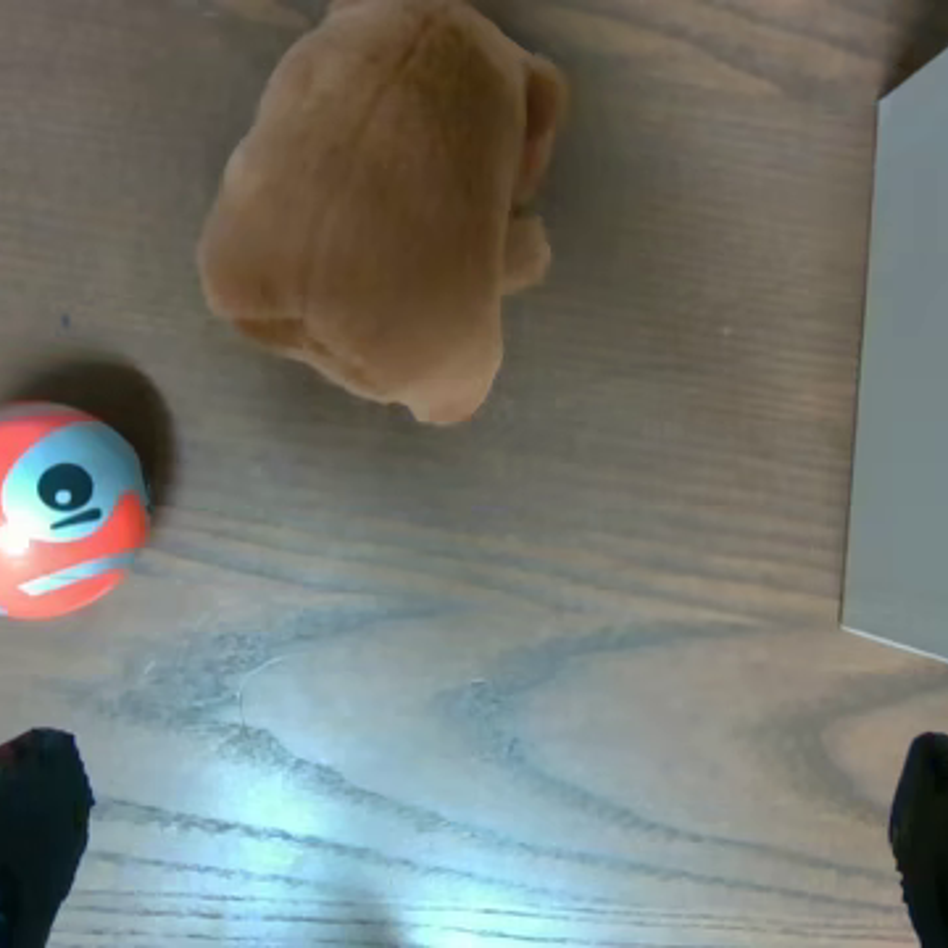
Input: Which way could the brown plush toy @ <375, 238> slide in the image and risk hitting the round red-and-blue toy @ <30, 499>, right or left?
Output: left
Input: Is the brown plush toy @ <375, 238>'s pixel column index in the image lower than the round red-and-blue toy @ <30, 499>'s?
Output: no
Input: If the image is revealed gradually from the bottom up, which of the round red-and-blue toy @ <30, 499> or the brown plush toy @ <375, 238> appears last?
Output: the brown plush toy
